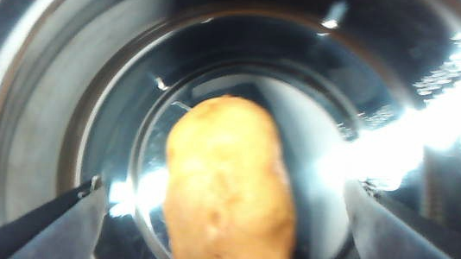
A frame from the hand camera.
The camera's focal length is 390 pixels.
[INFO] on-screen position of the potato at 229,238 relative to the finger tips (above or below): Below.
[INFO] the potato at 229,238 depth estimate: 10 cm.
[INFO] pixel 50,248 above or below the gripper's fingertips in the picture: Below.
